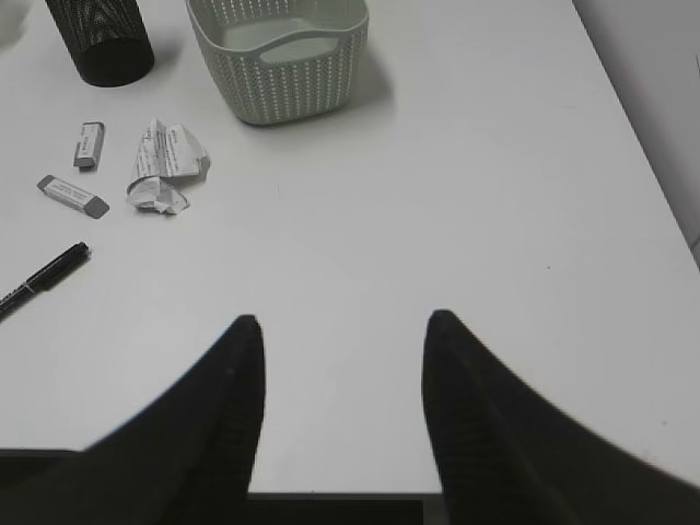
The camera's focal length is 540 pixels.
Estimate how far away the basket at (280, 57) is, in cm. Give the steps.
True span ≈ 13.2 cm
Opposite edges: (206, 62), (358, 62)
Span in pixels = 358 − 206 = 152 px
Depth = focal length × true span ÷ span in pixels = 540 × 13.2 ÷ 152 = 46.9 cm
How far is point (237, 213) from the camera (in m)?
0.44
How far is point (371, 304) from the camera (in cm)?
38.8
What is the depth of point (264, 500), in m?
0.32
